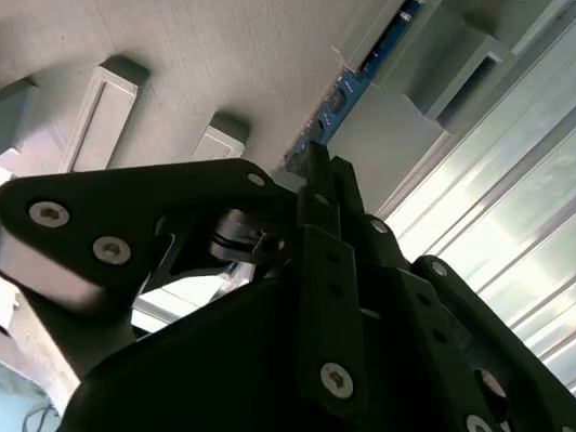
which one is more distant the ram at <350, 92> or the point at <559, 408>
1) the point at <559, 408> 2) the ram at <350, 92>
2)
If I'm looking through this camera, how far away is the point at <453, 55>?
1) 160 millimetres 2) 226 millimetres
1)
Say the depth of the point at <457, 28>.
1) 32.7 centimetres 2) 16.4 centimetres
2)
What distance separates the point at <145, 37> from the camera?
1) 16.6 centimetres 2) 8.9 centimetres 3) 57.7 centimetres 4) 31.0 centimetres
1)
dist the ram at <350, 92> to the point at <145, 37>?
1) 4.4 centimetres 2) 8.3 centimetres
2)
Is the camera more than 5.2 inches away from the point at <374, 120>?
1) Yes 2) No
1)
